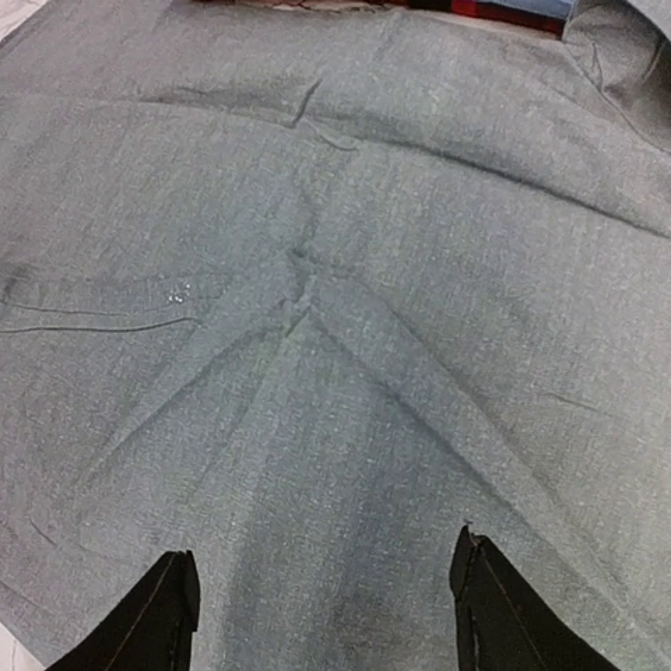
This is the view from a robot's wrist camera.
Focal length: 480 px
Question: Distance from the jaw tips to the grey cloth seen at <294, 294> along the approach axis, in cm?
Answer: About 10.8 cm

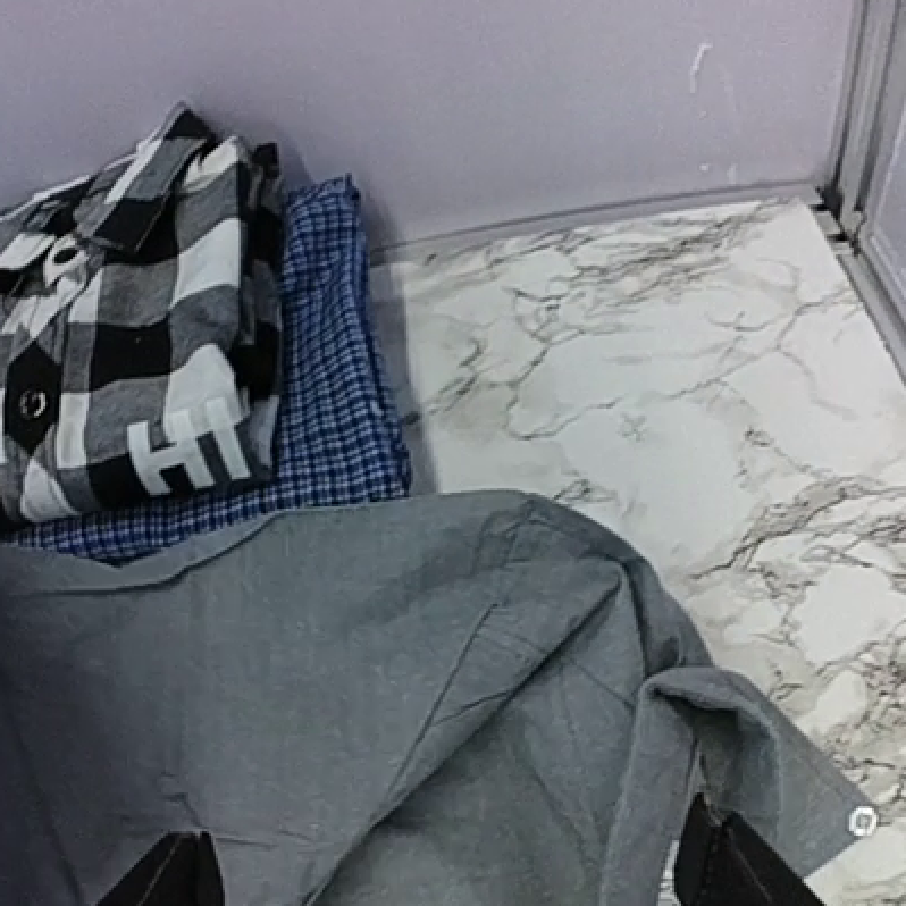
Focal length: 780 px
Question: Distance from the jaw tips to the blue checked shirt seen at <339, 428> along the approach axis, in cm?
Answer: About 23.0 cm

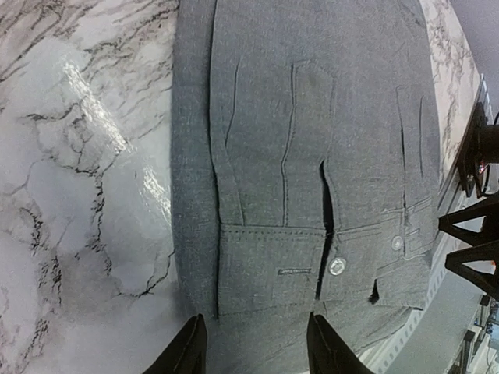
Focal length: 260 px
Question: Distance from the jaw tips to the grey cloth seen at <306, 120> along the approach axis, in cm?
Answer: About 8.0 cm

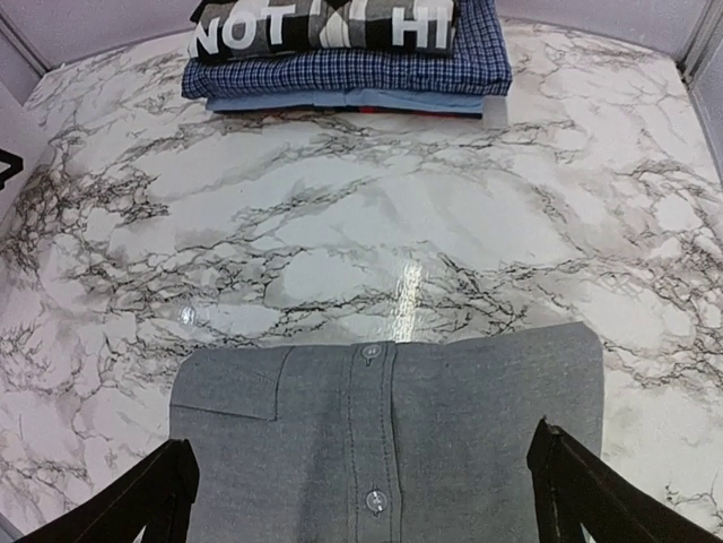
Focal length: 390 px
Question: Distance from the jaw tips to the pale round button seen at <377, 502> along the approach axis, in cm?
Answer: About 4.8 cm

